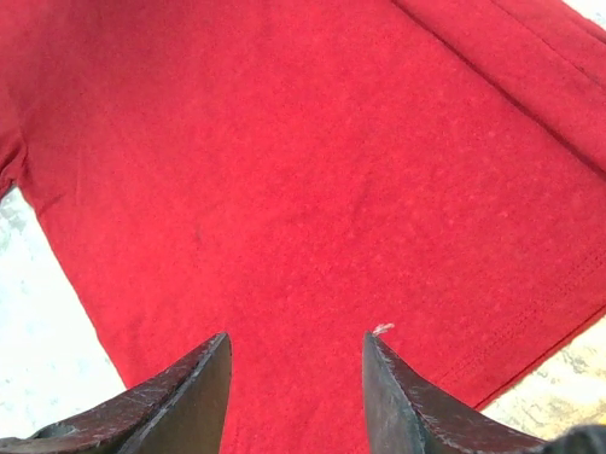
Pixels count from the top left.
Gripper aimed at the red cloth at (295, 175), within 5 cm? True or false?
false
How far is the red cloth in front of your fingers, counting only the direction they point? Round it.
The red cloth: 19 cm.
